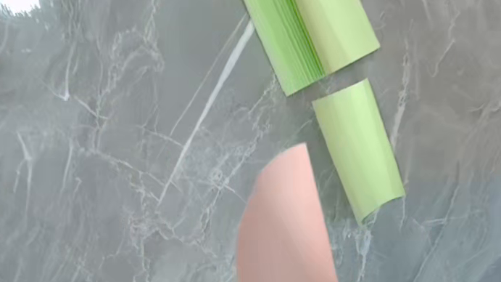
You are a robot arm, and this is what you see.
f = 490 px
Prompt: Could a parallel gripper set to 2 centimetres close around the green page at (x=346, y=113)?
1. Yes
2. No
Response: 2.

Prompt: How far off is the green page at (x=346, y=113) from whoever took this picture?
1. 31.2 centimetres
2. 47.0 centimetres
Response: 1.

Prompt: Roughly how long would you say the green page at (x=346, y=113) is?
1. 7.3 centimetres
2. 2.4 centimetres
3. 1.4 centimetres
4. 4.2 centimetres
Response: 1.

